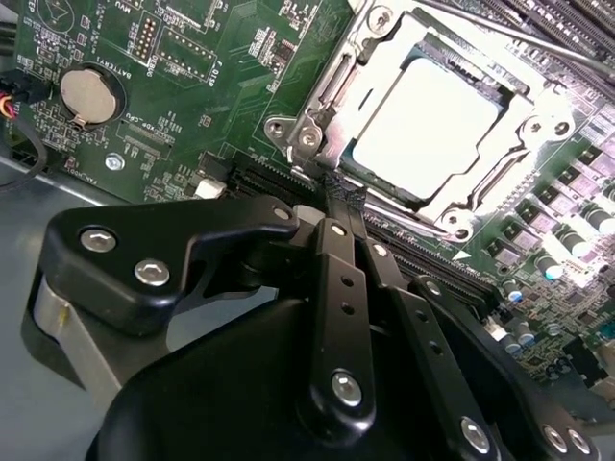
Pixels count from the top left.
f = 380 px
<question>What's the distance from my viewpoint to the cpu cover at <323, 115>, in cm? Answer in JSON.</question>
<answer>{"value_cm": 14.0}</answer>
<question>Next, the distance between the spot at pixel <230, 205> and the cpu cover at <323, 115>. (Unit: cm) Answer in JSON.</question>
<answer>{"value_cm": 5.7}</answer>
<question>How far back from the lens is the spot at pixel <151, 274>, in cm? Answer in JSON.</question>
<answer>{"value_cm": 7.2}</answer>
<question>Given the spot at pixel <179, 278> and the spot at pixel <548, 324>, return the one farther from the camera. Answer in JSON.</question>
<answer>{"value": "spot at pixel <548, 324>"}</answer>
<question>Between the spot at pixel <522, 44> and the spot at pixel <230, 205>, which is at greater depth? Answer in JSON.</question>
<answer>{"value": "spot at pixel <522, 44>"}</answer>
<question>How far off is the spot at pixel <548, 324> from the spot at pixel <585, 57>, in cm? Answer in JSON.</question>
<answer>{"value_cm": 13.2}</answer>
